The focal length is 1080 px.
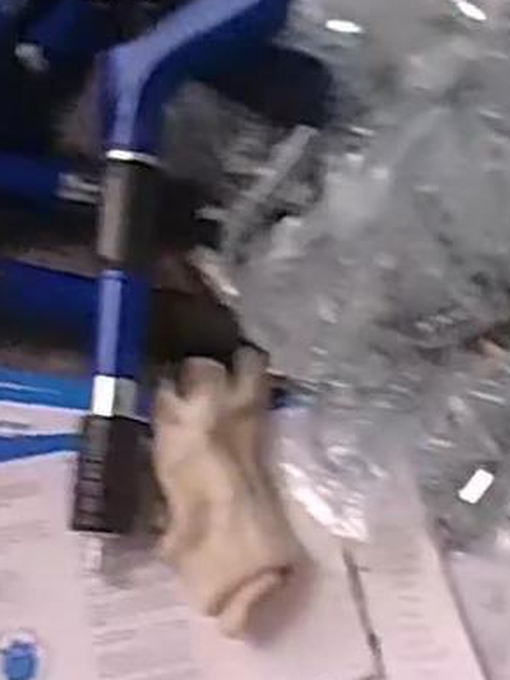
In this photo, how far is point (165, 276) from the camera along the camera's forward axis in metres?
0.61

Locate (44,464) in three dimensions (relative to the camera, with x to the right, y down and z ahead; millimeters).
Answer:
(-114, 67, 573)

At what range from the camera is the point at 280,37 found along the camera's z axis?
609mm

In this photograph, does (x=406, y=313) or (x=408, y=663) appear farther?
(x=406, y=313)

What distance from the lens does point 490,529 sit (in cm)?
59.5

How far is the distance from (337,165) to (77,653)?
0.997 feet

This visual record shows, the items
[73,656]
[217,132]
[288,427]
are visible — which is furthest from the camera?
[217,132]

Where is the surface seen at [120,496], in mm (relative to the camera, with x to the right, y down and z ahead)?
(-70, 82, 557)

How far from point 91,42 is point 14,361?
0.654 feet

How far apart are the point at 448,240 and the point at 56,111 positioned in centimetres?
24.9

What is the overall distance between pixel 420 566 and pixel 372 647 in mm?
52

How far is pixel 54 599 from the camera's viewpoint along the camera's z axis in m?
0.55

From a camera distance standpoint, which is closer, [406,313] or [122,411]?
[122,411]

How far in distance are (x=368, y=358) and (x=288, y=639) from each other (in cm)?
16.5

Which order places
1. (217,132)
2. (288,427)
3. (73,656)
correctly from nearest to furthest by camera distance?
(73,656) → (288,427) → (217,132)

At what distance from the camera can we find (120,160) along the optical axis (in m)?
0.59

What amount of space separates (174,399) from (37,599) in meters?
0.13

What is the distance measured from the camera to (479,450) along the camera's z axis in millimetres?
587

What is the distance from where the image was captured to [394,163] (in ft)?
1.96

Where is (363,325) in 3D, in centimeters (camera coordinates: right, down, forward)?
(6.0, -0.8, 61.6)

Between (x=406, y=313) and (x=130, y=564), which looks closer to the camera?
(x=130, y=564)

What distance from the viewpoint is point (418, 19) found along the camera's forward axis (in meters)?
0.65

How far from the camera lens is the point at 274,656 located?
55.6 centimetres
